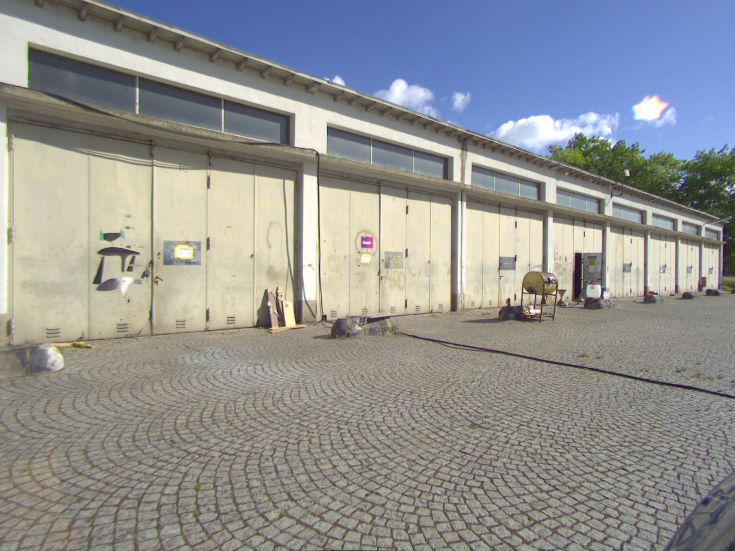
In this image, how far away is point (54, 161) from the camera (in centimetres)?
752

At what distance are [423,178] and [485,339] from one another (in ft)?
19.2

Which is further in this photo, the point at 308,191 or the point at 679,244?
the point at 679,244

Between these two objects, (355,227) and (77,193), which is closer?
(77,193)

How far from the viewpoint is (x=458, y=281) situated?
14836 millimetres

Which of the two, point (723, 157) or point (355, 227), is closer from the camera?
point (355, 227)

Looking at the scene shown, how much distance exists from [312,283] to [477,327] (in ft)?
13.3

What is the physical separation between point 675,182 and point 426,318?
134 feet

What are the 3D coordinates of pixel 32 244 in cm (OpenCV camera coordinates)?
(-553, -49, 736)

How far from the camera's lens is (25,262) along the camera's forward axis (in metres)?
7.27

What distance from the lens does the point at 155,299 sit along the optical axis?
8.67m

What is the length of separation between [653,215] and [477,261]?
1730 centimetres

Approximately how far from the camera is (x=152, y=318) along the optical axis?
861cm

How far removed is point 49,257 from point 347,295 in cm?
653

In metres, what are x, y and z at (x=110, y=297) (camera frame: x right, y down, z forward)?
(-4.67, 0.38, 8.12)

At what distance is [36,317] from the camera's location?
291 inches

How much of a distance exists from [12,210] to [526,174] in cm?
1591

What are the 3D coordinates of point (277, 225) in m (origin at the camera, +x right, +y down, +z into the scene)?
(-2.08, -1.11, 10.47)

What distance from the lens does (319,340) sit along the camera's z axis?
331 inches

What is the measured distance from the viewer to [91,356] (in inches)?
264

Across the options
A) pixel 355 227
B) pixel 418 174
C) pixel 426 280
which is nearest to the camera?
pixel 355 227

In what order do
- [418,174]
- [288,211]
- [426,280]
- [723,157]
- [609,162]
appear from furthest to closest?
[609,162] > [723,157] > [426,280] > [418,174] > [288,211]

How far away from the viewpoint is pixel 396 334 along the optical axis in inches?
364
